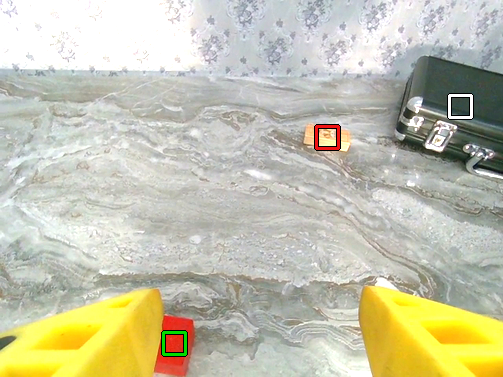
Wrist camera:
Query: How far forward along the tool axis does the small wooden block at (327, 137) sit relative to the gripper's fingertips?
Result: roughly 0.329 metres
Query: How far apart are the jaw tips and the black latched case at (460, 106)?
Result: roughly 0.420 metres
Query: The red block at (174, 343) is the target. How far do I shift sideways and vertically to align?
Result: left 0.055 metres, down 0.105 metres
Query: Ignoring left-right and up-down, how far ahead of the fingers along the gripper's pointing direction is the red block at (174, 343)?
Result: roughly 0.067 metres
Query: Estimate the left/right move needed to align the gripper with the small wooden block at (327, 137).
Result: right 0.090 metres
